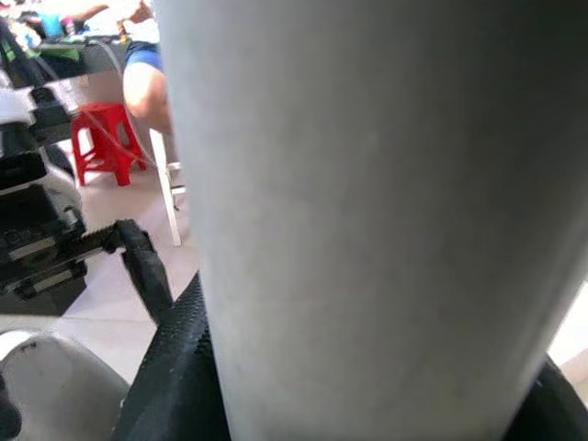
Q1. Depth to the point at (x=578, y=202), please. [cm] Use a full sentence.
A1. The distance between the lens and the point at (x=578, y=202) is 4.2cm.

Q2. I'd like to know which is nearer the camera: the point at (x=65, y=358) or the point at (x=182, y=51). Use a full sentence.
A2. Between the point at (x=182, y=51) and the point at (x=65, y=358), the nearer to the camera turns out to be the point at (x=182, y=51).

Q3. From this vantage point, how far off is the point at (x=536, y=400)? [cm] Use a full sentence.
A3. The range from the camera to the point at (x=536, y=400) is 6.2cm.

